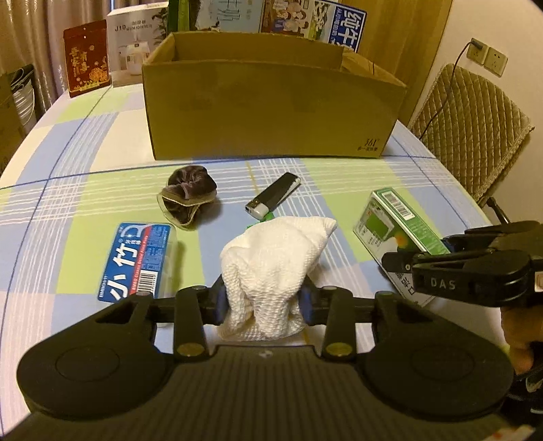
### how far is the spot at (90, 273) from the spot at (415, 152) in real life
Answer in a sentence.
I'd say 21.0 inches.

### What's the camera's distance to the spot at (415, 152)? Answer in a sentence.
Its depth is about 16.6 inches.

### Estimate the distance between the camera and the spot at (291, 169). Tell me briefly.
12.8 inches or so.

